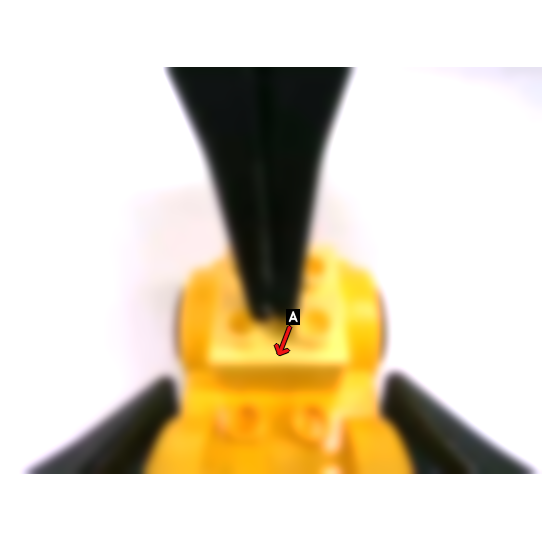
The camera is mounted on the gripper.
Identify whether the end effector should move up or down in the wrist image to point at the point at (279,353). Up.
